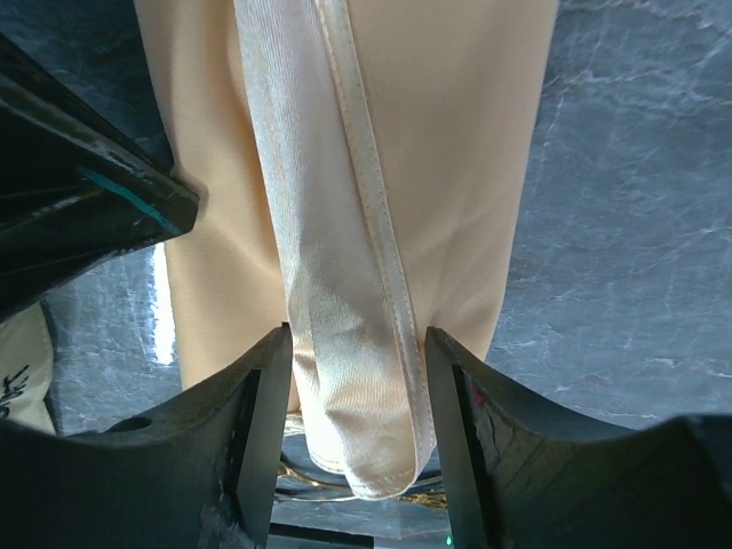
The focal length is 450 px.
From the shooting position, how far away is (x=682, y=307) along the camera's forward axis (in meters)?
0.17

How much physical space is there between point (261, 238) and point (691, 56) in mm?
127

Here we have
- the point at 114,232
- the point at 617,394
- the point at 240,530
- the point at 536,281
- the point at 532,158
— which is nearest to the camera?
the point at 240,530

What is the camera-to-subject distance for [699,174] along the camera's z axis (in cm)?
13.3

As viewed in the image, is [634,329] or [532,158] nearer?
[532,158]

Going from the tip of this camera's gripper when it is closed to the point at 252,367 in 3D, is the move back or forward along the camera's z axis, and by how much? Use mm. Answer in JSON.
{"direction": "back", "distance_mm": 42}

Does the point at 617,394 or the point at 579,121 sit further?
the point at 617,394

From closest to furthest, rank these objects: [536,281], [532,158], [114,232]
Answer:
[114,232] < [532,158] < [536,281]

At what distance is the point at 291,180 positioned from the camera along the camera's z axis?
12.2 centimetres

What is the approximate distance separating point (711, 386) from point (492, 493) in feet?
0.61

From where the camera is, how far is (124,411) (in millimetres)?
220

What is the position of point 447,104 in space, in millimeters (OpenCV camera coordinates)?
(22, -44, 116)

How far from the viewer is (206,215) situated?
0.14 meters

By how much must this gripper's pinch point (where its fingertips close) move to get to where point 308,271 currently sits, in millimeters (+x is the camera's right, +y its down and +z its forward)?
(-15, -22, -13)

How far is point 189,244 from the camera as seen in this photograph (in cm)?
14.5

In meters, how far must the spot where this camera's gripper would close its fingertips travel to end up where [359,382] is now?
0.02

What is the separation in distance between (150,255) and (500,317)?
0.430 feet

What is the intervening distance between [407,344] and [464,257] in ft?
0.11

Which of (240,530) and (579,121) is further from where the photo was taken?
(579,121)

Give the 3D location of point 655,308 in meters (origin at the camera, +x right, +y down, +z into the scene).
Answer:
(0.111, 0.012, 0.169)

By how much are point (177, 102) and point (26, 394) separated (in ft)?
0.47

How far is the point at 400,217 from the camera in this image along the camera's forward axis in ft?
0.43

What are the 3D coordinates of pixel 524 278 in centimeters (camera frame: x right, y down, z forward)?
(5.8, 0.1, 16.1)

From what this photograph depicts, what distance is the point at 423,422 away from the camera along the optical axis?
161 mm

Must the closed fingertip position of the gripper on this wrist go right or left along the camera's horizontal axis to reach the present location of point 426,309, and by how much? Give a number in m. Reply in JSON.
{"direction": "right", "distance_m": 0.022}

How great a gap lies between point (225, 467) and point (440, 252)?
8.6cm

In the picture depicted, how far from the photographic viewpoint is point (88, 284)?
16.5 centimetres
